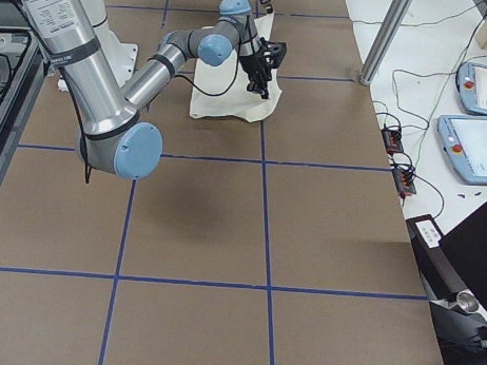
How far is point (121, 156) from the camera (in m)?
0.743
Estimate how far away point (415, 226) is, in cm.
114.5
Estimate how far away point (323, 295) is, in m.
0.998
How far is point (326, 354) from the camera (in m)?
0.917
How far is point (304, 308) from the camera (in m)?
0.979
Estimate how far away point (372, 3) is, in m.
1.930
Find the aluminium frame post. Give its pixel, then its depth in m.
(404, 7), 1.164 m
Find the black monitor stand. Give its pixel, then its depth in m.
(475, 275), 0.925 m
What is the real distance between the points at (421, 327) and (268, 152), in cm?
62.2
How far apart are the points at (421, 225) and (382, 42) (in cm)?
59.9
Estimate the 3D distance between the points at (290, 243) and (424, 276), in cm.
40.9
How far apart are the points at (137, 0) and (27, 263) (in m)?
1.261
